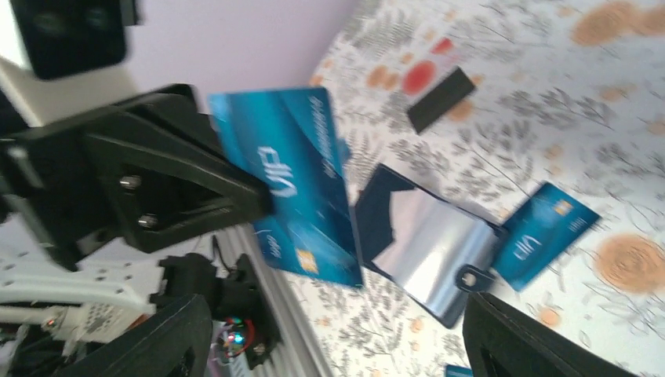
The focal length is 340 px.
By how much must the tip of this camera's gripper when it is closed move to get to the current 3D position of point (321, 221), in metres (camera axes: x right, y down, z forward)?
(-0.007, -0.022, 0.035)

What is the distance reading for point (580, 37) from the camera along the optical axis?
1.035ft

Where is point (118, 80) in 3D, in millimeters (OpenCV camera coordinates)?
(-105, -54, 162)

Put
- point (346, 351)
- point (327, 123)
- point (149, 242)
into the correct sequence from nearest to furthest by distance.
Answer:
point (327, 123)
point (149, 242)
point (346, 351)

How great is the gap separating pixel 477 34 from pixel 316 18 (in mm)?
383

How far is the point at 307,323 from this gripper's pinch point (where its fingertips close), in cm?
37.1

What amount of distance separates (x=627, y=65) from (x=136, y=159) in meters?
0.37

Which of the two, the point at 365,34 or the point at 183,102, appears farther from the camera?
the point at 365,34

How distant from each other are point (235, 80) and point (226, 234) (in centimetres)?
31.1

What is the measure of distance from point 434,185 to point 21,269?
471 mm

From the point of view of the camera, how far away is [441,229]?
12.81 inches

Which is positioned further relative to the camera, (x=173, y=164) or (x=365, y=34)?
(x=365, y=34)

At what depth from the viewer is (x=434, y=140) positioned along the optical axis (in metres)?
0.40

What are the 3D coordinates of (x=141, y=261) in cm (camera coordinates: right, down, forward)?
(-25.0, 9.0, 43.3)

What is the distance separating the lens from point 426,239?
1.095ft

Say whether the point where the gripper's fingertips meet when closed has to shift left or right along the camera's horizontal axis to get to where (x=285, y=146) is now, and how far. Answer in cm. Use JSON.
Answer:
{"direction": "left", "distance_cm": 1.9}

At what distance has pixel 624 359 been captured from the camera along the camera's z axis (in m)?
0.21

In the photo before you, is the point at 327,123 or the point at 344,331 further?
the point at 344,331

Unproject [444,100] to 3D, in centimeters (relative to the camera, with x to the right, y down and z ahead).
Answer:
(13.5, -11.1, 41.1)

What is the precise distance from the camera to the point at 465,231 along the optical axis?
1.011ft

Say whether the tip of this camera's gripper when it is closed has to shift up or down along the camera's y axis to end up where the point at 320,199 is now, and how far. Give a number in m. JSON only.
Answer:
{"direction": "up", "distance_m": 0.031}

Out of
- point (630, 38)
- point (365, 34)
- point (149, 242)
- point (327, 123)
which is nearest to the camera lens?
point (327, 123)

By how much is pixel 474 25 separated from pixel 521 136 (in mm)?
183

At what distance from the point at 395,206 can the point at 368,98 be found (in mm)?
233

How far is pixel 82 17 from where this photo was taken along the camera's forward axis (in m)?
0.13

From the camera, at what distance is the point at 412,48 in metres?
0.49

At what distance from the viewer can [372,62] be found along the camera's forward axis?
555mm
